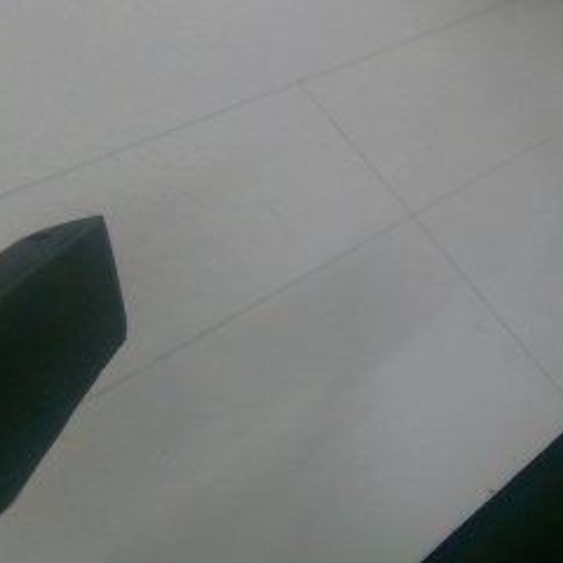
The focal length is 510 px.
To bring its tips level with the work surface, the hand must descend 3.7 in.
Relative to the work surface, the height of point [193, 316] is 0.0 in.
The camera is 7.3 in above the work surface.
